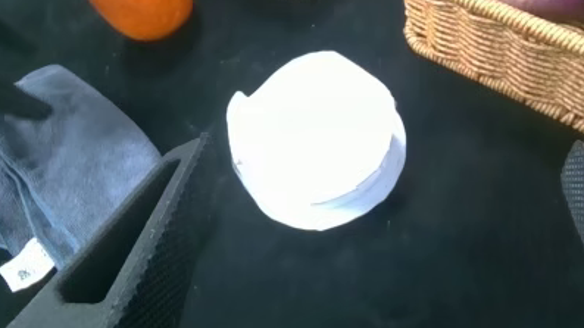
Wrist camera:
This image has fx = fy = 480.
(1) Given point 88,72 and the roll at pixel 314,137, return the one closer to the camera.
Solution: The roll at pixel 314,137
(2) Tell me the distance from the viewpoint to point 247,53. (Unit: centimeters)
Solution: Approx. 36.9 centimeters
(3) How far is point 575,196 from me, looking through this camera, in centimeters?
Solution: Approx. 10.8 centimeters
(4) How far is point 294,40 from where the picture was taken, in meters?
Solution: Approx. 0.359 meters
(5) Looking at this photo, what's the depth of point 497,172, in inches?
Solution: Approx. 10.3 inches
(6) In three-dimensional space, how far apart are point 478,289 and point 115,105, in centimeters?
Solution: Approx. 29.8 centimeters
